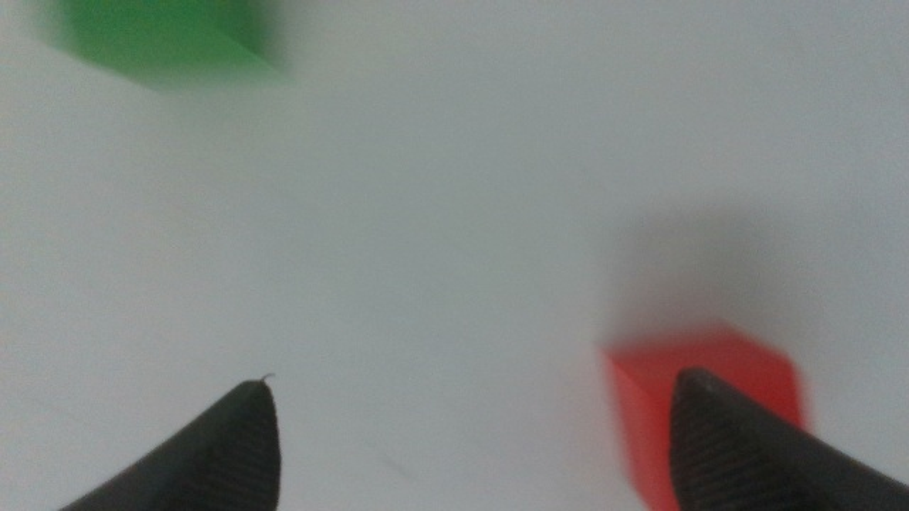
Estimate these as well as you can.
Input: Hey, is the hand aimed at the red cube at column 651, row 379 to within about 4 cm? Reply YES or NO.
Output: NO.
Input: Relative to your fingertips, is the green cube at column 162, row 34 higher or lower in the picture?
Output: The green cube at column 162, row 34 is higher in the picture.
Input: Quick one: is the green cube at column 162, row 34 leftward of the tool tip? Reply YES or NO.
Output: YES.
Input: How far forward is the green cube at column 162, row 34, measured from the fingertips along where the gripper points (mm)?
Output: 124 mm from the fingertips.
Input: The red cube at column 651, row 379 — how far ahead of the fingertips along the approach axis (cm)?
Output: About 8.8 cm along the axis.
